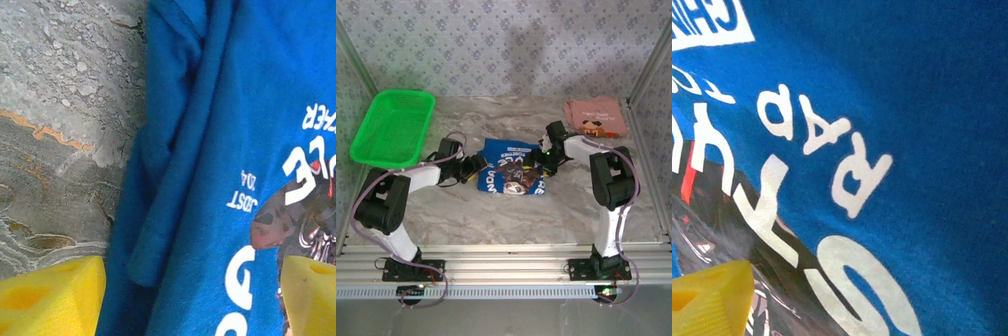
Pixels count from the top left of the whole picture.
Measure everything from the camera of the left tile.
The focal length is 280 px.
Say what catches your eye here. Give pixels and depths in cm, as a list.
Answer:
- blue t-shirt [277, 84]: 12.3 cm
- bare table [31, 104]: 8.9 cm

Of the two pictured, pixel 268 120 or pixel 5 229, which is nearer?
pixel 5 229

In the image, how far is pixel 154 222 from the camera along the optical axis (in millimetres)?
106

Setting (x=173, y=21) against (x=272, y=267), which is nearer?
(x=173, y=21)

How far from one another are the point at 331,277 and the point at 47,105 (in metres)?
0.099

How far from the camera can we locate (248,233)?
5.00 inches

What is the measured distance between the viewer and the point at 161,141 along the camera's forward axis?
10.8 centimetres

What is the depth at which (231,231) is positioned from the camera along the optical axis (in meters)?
0.114

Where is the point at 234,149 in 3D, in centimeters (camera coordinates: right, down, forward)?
(2.6, -0.8, 10.8)

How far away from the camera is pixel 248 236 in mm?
128

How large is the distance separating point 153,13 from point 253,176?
3.06 inches

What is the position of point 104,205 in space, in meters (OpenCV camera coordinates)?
(-0.025, 0.015, 0.111)

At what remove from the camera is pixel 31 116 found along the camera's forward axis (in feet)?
0.294

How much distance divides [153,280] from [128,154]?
51 millimetres

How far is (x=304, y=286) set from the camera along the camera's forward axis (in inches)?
2.87

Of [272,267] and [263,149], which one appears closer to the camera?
[263,149]

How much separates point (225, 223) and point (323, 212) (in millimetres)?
103

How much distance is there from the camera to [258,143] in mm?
121
